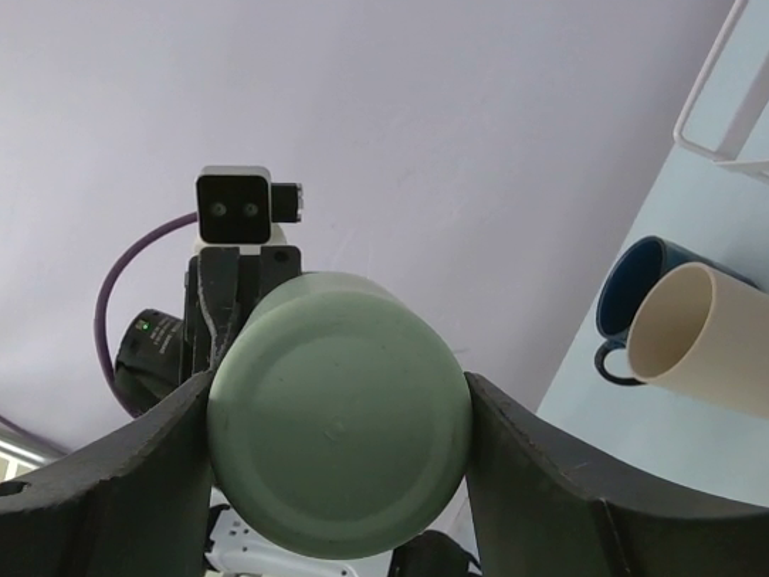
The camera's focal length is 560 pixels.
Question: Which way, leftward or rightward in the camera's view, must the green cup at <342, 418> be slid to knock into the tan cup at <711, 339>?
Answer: rightward

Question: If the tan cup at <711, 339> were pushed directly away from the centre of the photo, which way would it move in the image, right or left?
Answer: right

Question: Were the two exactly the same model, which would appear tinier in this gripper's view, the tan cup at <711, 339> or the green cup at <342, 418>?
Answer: the tan cup

